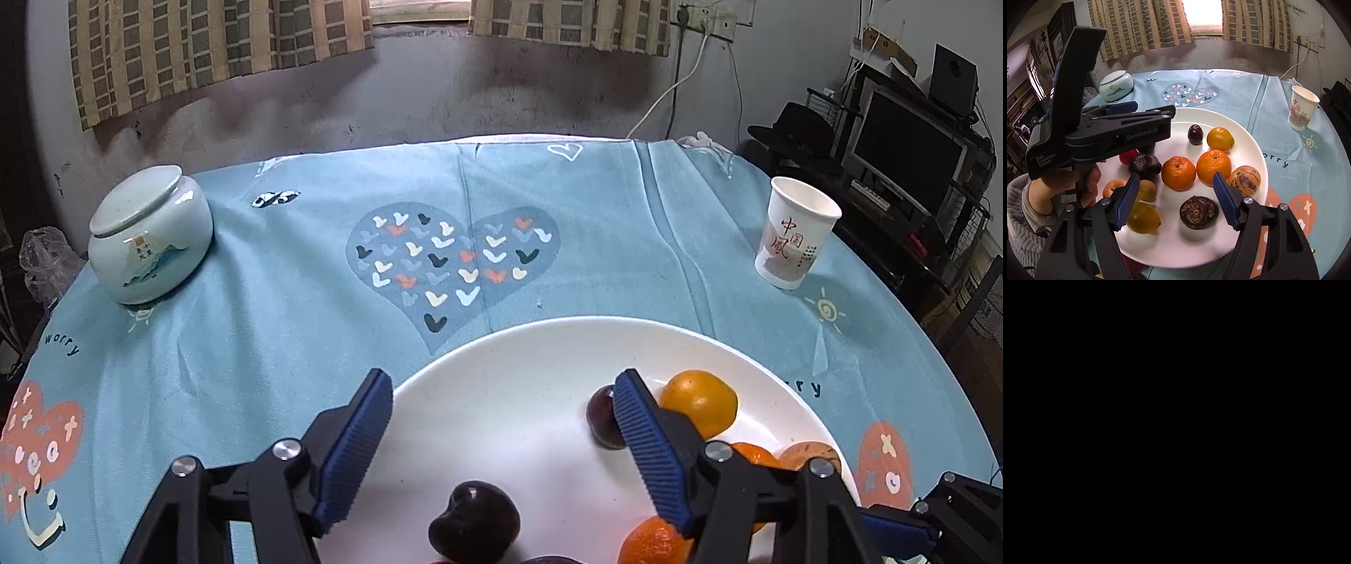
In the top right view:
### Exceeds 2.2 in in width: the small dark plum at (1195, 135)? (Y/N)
N

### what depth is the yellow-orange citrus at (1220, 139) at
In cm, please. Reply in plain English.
From the viewpoint of this photo, the yellow-orange citrus at (1220, 139) is 18.0 cm away.

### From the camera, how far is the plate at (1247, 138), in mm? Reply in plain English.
The camera is separated from the plate at (1247, 138) by 181 mm.

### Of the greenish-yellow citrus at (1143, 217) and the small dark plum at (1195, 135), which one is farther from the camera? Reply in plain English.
Between the small dark plum at (1195, 135) and the greenish-yellow citrus at (1143, 217), the greater distance from the camera belongs to the small dark plum.

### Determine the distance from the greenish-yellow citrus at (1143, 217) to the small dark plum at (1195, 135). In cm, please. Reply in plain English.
As the crow flies, the greenish-yellow citrus at (1143, 217) to the small dark plum at (1195, 135) is 14.2 cm.

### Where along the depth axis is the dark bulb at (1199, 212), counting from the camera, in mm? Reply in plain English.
The range from the camera to the dark bulb at (1199, 212) is 125 mm.

